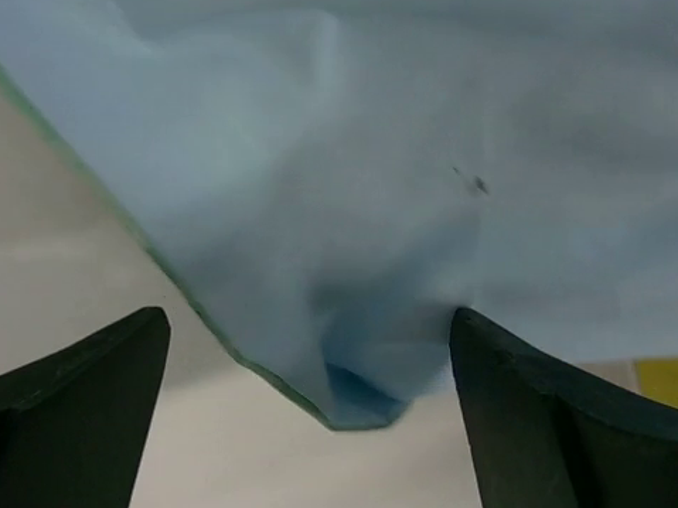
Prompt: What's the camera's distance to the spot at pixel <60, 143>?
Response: 15.7 cm

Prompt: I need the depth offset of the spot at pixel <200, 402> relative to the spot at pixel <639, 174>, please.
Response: 5.4 cm

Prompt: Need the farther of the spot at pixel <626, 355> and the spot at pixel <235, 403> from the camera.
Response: the spot at pixel <235, 403>

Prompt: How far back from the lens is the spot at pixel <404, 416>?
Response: 24.9 cm

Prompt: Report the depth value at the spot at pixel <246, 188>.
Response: 15.1 cm

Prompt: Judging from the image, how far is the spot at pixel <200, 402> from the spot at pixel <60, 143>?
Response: 11.0 cm

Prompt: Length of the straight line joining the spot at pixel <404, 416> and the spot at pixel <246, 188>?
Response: 14.5 cm

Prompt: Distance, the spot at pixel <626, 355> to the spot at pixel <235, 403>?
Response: 14.1 cm

